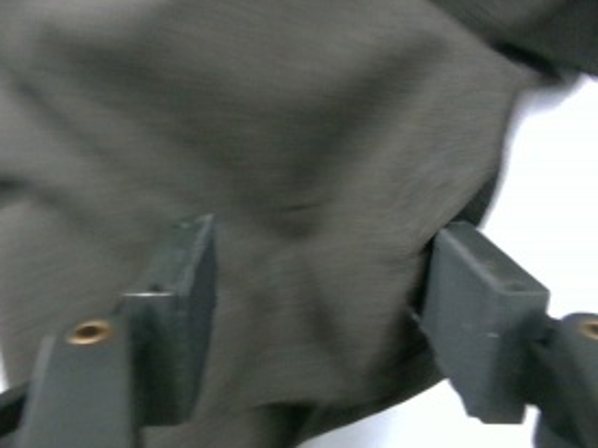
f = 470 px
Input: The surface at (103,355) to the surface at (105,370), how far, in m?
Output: 0.003 meters
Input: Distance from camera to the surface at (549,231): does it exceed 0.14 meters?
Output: yes
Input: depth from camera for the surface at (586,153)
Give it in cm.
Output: 18.5 centimeters
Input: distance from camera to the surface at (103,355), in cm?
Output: 6.3 centimeters
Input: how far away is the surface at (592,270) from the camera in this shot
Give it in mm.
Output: 170 millimeters
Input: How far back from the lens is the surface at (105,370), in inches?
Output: 2.4 inches
